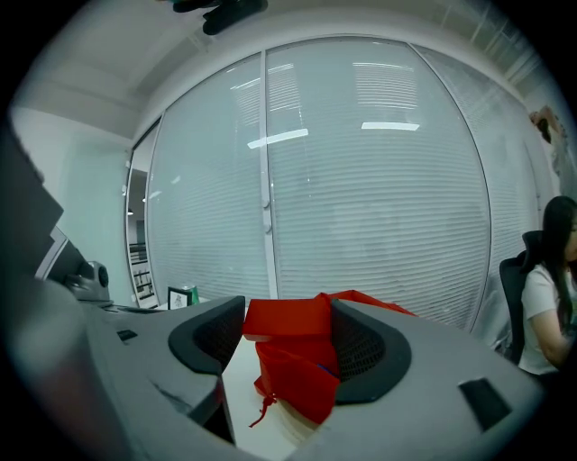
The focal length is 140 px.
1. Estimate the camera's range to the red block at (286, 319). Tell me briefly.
The depth of the red block at (286, 319) is 10.2 cm.
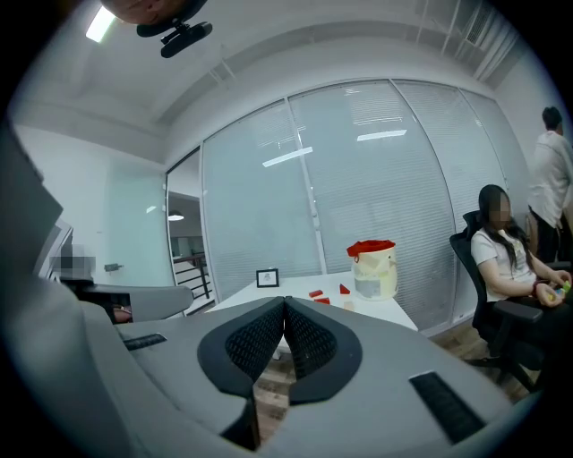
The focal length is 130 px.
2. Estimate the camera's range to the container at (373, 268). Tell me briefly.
The depth of the container at (373, 268) is 38.1 cm.
